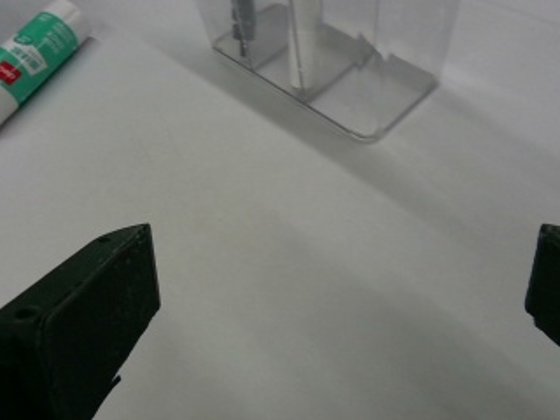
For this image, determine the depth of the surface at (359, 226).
15.4 centimetres.
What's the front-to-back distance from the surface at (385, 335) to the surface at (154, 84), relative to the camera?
9.3 centimetres.
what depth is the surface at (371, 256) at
14.6 centimetres.
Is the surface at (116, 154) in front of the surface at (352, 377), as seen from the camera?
No.
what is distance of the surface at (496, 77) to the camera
18.6 centimetres.
